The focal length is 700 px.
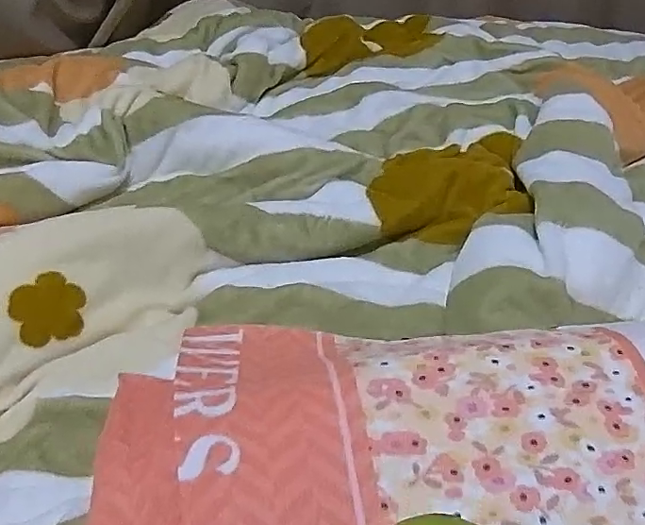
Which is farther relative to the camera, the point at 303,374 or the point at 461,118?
the point at 461,118

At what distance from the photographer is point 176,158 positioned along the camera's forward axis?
2.470 feet

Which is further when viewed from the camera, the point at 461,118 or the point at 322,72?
the point at 322,72

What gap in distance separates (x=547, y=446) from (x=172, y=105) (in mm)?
676

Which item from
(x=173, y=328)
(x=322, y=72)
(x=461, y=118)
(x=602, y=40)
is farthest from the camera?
(x=602, y=40)

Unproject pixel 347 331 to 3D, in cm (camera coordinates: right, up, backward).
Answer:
(1.9, -5.2, -52.7)

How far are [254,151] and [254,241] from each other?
0.15 m

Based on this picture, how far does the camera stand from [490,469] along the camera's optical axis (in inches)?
8.15

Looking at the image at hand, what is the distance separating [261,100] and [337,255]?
0.37 metres

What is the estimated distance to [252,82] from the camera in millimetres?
925

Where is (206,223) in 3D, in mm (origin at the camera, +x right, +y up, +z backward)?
(-102, 37, -620)

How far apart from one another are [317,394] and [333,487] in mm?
39

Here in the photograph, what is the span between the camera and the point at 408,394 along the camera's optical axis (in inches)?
9.20

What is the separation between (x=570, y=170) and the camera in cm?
64.4

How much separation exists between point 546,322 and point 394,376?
27.5 centimetres

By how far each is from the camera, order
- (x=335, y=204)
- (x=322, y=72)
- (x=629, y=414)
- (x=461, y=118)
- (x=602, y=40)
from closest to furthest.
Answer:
(x=629, y=414) < (x=335, y=204) < (x=461, y=118) < (x=322, y=72) < (x=602, y=40)

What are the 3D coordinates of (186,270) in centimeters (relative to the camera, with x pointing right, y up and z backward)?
(-11.5, -0.4, -59.3)

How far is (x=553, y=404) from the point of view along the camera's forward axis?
0.746 ft

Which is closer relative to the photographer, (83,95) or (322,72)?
(83,95)

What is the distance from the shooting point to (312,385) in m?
0.24

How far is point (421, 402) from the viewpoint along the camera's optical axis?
23.1cm

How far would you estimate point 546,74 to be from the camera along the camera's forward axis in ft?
2.91

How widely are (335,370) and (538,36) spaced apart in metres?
1.04
